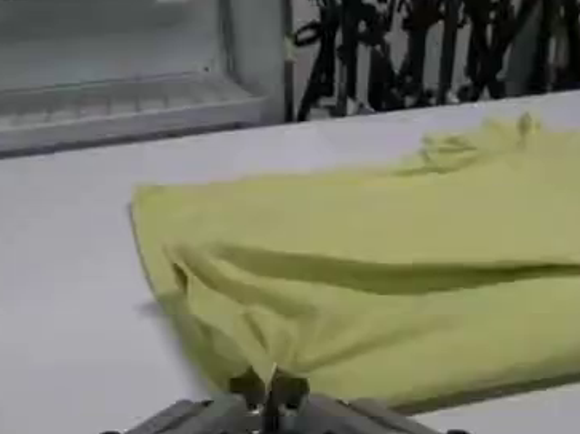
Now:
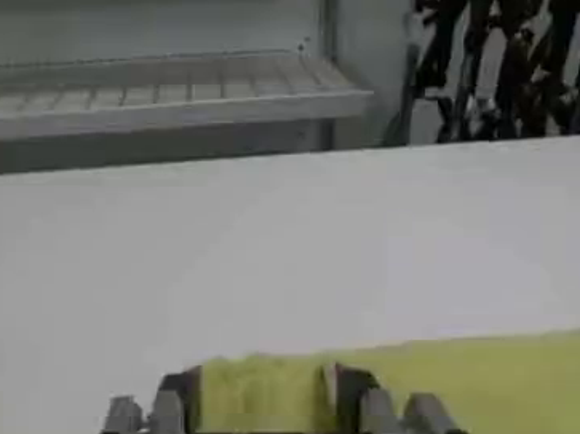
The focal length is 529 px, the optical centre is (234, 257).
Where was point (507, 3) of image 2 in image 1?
[371, 23]
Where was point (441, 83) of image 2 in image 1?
[330, 93]
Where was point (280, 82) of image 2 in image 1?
[187, 97]
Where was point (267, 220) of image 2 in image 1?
[159, 175]
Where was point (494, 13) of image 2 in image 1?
[362, 31]
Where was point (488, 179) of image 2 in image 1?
[325, 141]
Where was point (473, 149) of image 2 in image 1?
[321, 124]
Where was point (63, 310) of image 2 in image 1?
[7, 233]
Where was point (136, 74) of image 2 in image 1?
[59, 98]
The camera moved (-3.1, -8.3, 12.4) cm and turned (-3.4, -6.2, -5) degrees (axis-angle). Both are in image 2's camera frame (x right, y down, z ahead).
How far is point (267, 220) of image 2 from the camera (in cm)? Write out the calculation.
Same point in image 1: (159, 175)
Lens distortion: small
Without the rotation = (159, 175) rotated by (3.4, 6.2, 5) degrees = (225, 140)
Disparity in y = 140 - 220 = -80 px
Pixels from centre = 140 - 257 = -117 px
Depth = (focal length · move down - pixels from centre · move ahead) / disparity = (529 · (-8.3) - (-117) · 12.4) / (-80) = (-4390.7 - (-1450.8)) / (-80) = -2939.9 / (-80) = 36.7 cm
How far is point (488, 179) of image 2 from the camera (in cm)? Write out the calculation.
Same point in image 1: (325, 141)
Lens distortion: small
Without the rotation = (325, 141) rotated by (3.4, 6.2, 5) degrees = (399, 115)
Disparity in x = 399 - 488 = -89 px
Pixels from centre = 399 - 234 = 165 px
Depth = (focal length · move right - pixels from centre · move ahead) / disparity = (529 · (-3.1) - 165 · 12.4) / (-89) = (-1639.9 - 2046) / (-89) = -3685.9 / (-89) = 41.4 cm
